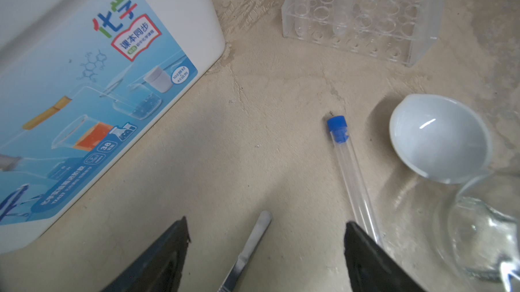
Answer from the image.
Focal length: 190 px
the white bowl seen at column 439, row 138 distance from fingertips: 16 centimetres
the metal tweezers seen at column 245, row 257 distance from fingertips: 8 centimetres
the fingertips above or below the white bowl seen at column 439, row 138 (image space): below
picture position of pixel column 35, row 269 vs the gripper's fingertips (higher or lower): lower
